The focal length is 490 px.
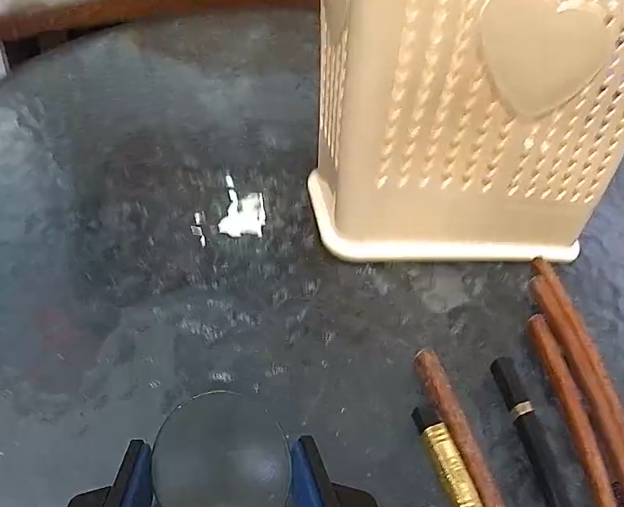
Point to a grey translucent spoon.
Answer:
(221,466)

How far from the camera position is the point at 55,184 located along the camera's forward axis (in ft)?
0.75

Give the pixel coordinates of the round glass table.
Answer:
[66, 267]

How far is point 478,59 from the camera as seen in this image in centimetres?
14.7

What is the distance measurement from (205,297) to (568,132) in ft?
0.52

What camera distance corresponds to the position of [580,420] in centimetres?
14.7

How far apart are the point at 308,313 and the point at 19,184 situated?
0.572 ft

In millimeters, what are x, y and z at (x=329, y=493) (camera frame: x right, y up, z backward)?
(5, -49, -92)

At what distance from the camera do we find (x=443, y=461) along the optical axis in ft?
0.43

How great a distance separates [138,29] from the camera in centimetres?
44.2

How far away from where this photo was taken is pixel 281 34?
1.435ft

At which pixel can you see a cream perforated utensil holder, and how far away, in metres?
(486,85), 0.152 metres

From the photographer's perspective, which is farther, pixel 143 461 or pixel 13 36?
pixel 13 36

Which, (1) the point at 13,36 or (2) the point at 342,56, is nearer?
(2) the point at 342,56

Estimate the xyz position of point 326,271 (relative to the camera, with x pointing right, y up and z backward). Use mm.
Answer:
(6, -7, -196)

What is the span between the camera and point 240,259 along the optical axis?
19.6 centimetres

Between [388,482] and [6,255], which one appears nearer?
[388,482]

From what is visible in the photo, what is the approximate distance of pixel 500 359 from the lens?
163mm

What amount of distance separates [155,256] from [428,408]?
0.12 metres

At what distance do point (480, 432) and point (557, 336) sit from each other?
0.06 m
